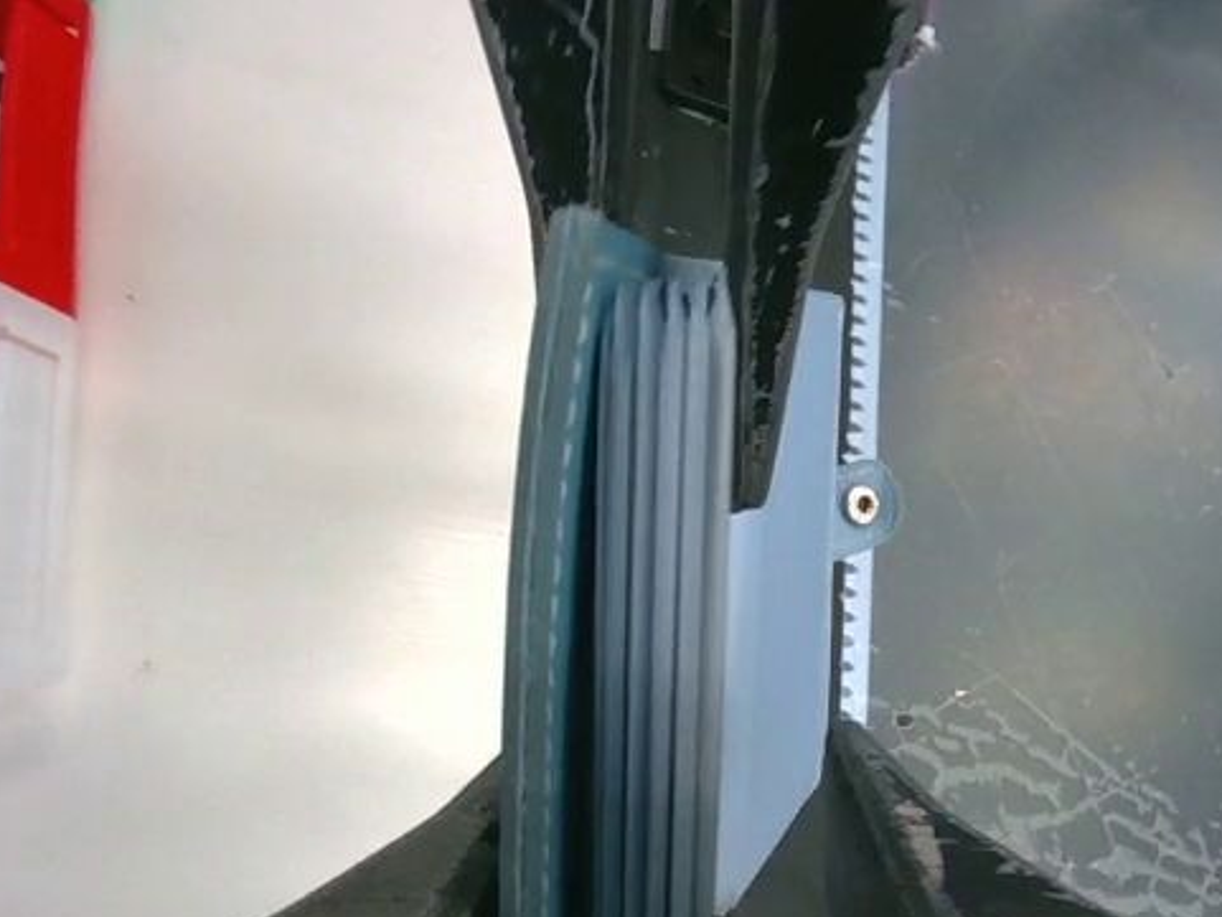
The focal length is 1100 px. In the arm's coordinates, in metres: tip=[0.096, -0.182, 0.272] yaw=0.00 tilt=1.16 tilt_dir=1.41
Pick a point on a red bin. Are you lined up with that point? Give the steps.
Red bin: at (52, 151)
Going straight down, the gripper lands at: (455, 836)
Error right in the picture ~ -0.145 m
Error up in the picture ~ 0.216 m
Picture right, in the arm's axes = (cos(yaw), sin(yaw)) = (cos(0.00), sin(0.00)) = (1.000, 0.000)
Picture up, in the arm's axes = (-sin(yaw), cos(yaw)) = (0.000, 1.000)
Move = error right * picture right + error up * picture up = -0.145 * (1.000, 0.000) + 0.216 * (0.000, 1.000) = (-0.145, 0.216) m
Goal = tip + move = (0.096, -0.182) + (-0.145, 0.216) = (-0.049, 0.034) m
Length of the move = sqrt((-0.145)**2 + 0.216**2) = 0.260 m
Lined up (within 0.02 m)? 0.260 >= 0.02, so no
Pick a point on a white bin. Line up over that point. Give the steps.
White bin: at (21, 455)
Going straight down, the gripper lands at: (455, 836)
Error right in the picture ~ -0.141 m
Error up in the picture ~ 0.111 m
Picture right, in the arm's axes = (cos(yaw), sin(yaw)) = (cos(0.00), sin(0.00)) = (1.000, 0.000)
Picture up, in the arm's axes = (-sin(yaw), cos(yaw)) = (0.000, 1.000)
Move = error right * picture right + error up * picture up = -0.141 * (1.000, 0.000) + 0.111 * (0.000, 1.000) = (-0.141, 0.111) m
Goal = tip + move = (0.096, -0.182) + (-0.141, 0.111) = (-0.045, -0.071) m
Length of the move = sqrt((-0.141)**2 + 0.111**2) = 0.179 m
Lined up to begin with (within 0.02 m)? 0.179 >= 0.02, so no
